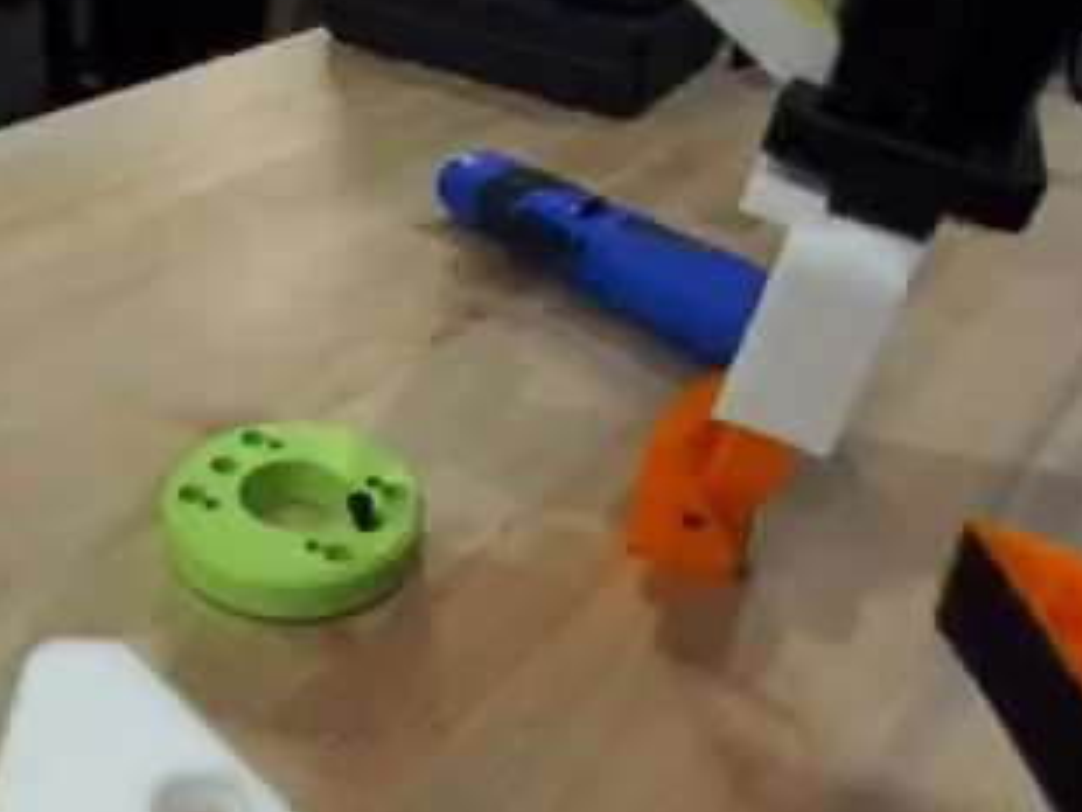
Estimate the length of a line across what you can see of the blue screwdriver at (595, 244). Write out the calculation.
Physical size ≈ 4.2 cm
Edges: (573, 289), (615, 205)
Size in the image = √((615 − 573)² + (289 − 205)²) = 94 px
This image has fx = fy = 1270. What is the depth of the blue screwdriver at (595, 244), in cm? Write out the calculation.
Depth = focal length × physical size / size in the image = 1270 × 4.2 / 94 = 56.7 cm
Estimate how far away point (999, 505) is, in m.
0.49
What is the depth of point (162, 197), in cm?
65.9
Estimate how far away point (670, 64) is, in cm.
80.8
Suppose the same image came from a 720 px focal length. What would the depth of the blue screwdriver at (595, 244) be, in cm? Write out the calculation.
Depth = focal length × physical size / size in the image = 720 × 4.2 / 94 = 32.2 cm
